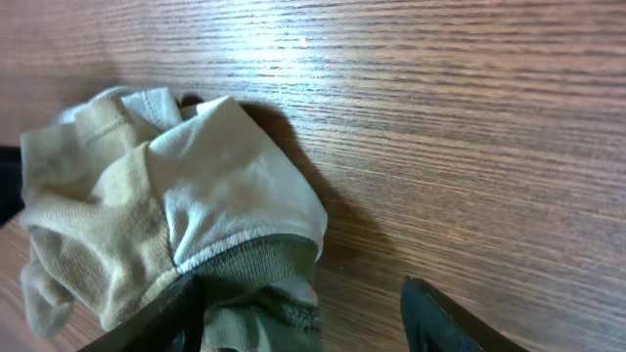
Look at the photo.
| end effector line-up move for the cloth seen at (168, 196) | left 4.8 cm, up 2.0 cm |
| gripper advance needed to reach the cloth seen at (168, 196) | 2.3 cm |
